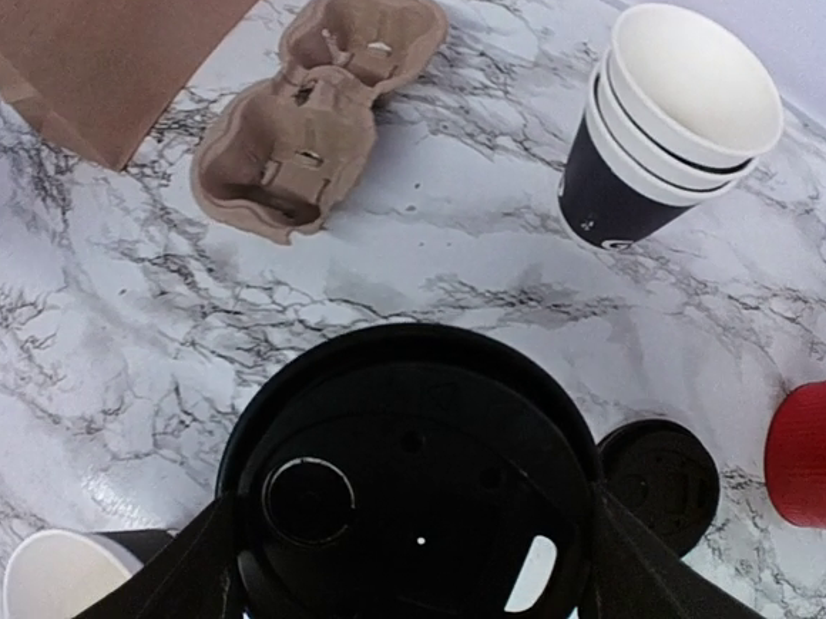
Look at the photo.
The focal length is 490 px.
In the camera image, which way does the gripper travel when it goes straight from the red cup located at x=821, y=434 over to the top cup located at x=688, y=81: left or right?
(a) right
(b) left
b
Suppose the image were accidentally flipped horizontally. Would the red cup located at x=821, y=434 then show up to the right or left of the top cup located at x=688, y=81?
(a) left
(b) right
a
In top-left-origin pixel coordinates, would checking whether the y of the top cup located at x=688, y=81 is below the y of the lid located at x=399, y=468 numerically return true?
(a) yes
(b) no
a
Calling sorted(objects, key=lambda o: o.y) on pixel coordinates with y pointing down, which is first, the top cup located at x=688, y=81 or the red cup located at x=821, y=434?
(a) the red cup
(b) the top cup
b
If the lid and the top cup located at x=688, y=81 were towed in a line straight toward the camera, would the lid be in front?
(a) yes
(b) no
a
